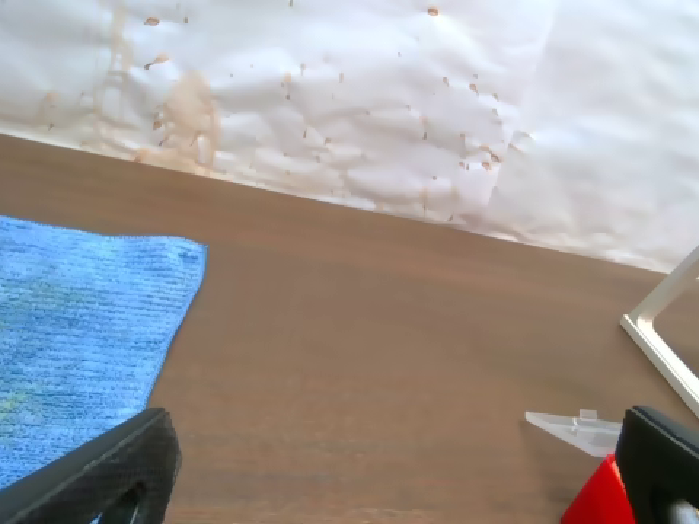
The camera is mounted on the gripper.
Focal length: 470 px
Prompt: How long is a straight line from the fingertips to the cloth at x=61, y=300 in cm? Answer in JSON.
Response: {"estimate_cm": 33.0}

